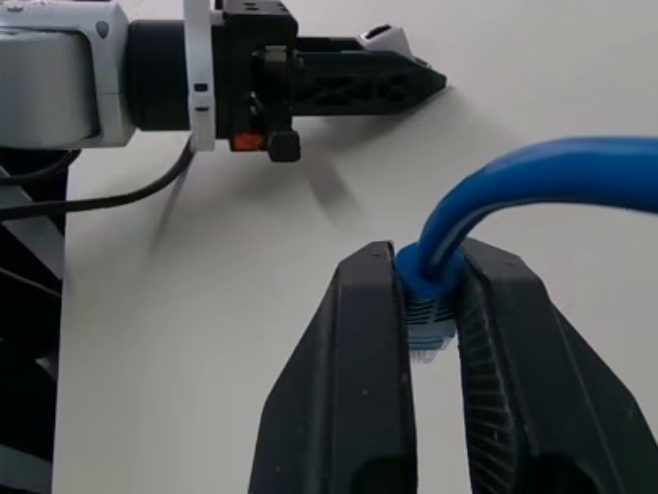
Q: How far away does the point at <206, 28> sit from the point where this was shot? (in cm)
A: 26.3
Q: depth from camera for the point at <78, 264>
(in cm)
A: 33.6
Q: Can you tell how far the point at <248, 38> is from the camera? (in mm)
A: 272
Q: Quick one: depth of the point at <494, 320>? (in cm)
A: 7.2
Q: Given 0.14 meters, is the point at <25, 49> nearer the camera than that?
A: no
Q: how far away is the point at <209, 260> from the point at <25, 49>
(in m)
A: 0.113
